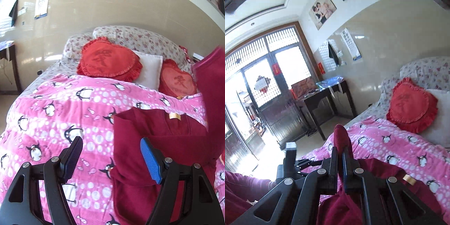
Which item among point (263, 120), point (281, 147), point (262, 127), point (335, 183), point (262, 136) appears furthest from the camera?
point (262, 127)

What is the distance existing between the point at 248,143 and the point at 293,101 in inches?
63.42

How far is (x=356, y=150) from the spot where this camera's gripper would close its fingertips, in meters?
0.371

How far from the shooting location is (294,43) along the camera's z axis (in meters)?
2.085

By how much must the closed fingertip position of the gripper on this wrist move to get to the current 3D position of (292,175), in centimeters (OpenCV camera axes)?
(-11.8, 11.2, 10.1)

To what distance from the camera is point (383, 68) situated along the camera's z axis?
1.136 meters

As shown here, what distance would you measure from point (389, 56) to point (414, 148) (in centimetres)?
105.2

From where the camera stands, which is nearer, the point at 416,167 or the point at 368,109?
the point at 416,167

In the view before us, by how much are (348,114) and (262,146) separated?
8.038ft

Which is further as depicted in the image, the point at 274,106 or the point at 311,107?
the point at 274,106

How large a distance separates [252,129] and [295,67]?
2070 millimetres

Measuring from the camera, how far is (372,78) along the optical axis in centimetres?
136.6

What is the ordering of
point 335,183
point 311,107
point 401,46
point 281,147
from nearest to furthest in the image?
point 335,183, point 401,46, point 311,107, point 281,147

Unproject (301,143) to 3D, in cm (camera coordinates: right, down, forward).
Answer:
(-72.9, 62.5, 200.8)

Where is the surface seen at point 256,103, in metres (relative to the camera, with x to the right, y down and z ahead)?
(-1.723, -0.251, 1.815)

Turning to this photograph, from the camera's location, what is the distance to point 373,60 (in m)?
1.193

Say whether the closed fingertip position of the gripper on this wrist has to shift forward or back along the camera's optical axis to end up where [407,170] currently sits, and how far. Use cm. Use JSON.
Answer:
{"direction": "forward", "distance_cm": 13.0}

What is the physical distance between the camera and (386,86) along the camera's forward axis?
2.907 feet

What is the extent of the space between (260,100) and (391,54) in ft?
7.981

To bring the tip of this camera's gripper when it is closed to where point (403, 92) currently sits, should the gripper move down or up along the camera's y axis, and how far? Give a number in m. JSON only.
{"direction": "up", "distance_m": 0.203}

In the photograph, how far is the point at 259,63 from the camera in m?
1.740

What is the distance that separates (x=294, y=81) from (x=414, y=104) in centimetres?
233.0

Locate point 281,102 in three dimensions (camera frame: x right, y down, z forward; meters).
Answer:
(-1.215, -0.234, 2.123)

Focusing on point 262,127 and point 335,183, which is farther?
point 262,127

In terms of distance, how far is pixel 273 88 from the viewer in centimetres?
200.3

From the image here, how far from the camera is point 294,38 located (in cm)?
207.2

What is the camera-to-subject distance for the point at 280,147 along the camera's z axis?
7.108ft
